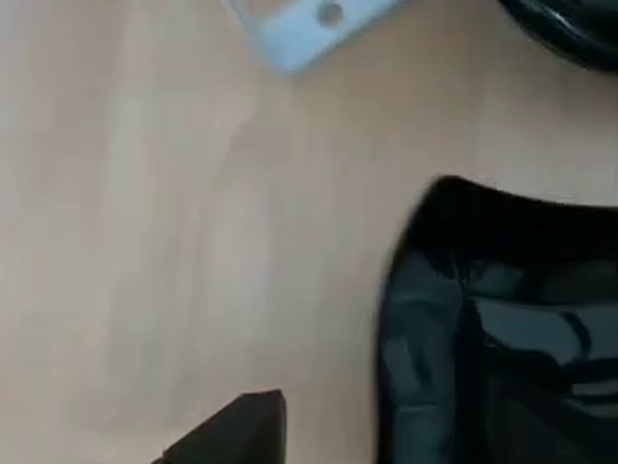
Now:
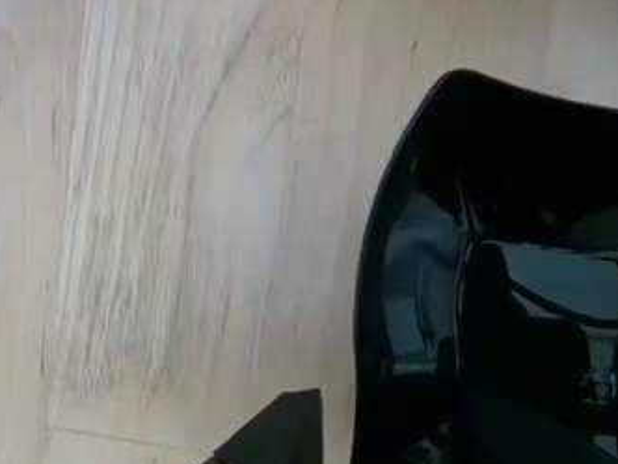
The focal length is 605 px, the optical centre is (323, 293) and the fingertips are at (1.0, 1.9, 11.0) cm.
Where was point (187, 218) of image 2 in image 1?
[194, 284]
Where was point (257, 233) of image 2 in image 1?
[251, 298]
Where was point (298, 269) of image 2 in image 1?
[285, 326]
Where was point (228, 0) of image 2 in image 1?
[227, 115]
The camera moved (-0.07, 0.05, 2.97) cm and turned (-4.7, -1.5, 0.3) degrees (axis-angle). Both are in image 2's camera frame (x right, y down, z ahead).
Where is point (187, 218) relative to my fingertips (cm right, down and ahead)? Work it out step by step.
Same point in image 1: (194, 284)
Lens distortion: small
Without the rotation = (194, 284) rotated by (4.7, 1.5, -0.3) degrees = (210, 235)
Parallax in x = 210 - 187 = 23 px
Pixels from centre = 210 - 323 = -113 px
Depth = (focal length × move right - pixels from centre × move ahead) / parallax = (605 × (-0.07) - (-113) × 2.97) / 23 = (-42.35 - (-335.61)) / 23 = 293.26 / 23 = 12.8 cm
Right of the camera = (x - centre x) × depth / focal length = (187 - 323) × 12.8 / 605 = -2.9 cm
Down from the camera = (y - centre y) × depth / focal length = (218 - 293) × 12.8 / 605 = -1.6 cm
From the fingertips = (right, down, depth) - fingertips = (-2.9, -1.6, 12.8) - (1.0, 1.9, 11.0) = (-3.9, -3.5, 1.8) cm
Would the fingertips close on that exact spot? no
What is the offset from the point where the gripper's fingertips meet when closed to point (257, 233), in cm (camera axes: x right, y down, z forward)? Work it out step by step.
Same point in image 1: (251, 298)
Lens distortion: small, but the shift is too small to rely on once the turn is undone
Estimated depth ≈ 12.0 cm
Right of the camera = (x - centre x) × depth / focal length = (257 - 323) × 12.0 / 605 = -1.3 cm
Down from the camera = (y - centre y) × depth / focal length = (233 - 293) × 12.0 / 605 = -1.2 cm
From the fingertips = (right, down, depth) - fingertips = (-1.3, -1.2, 12.0) - (1.0, 1.9, 11.0) = (-2.3, -3.1, 1.0) cm
Would the fingertips close on that exact spot? no
